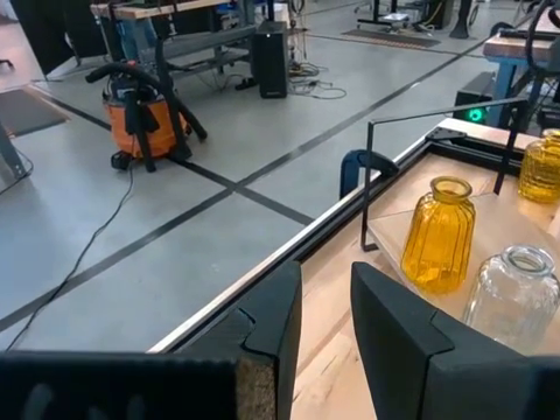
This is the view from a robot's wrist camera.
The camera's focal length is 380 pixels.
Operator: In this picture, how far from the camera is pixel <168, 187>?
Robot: 2.35 m.
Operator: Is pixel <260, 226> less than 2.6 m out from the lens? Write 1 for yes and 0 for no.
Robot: 1
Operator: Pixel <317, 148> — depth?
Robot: 2.67 m.
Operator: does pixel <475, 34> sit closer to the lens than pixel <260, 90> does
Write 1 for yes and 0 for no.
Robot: 0
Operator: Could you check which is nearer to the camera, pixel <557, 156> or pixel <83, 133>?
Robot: Pixel <557, 156>.
